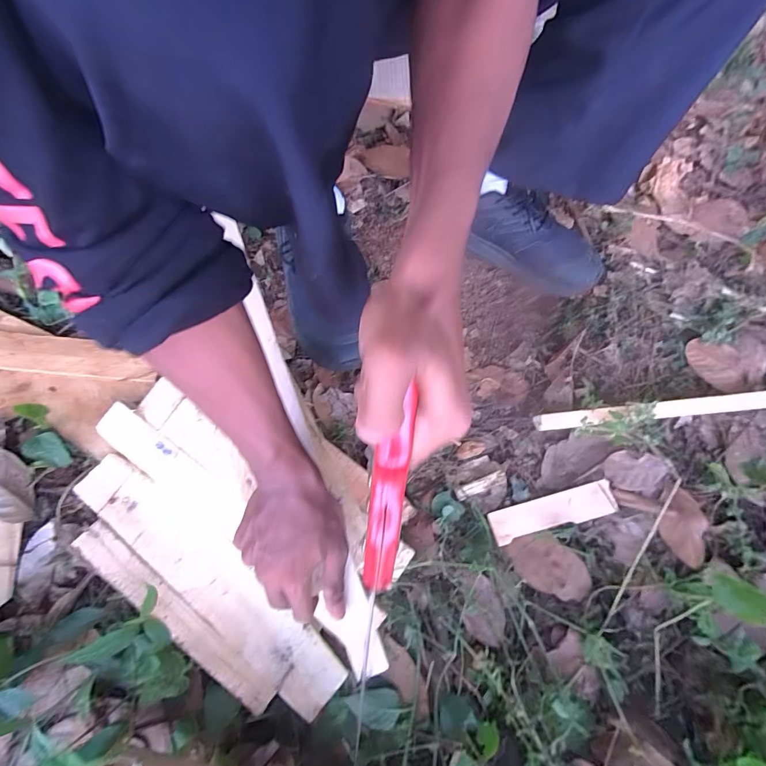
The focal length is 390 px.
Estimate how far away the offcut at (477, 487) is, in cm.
47.9
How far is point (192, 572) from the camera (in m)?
0.42
